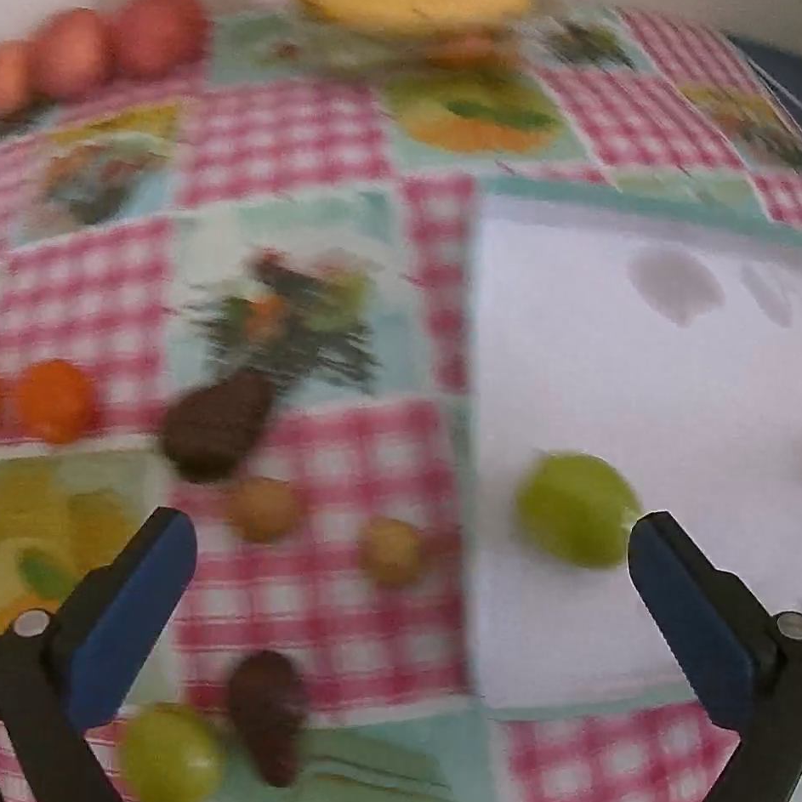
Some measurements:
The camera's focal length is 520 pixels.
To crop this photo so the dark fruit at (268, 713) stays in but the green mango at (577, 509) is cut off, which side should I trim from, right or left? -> right
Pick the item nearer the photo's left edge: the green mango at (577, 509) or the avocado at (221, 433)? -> the avocado
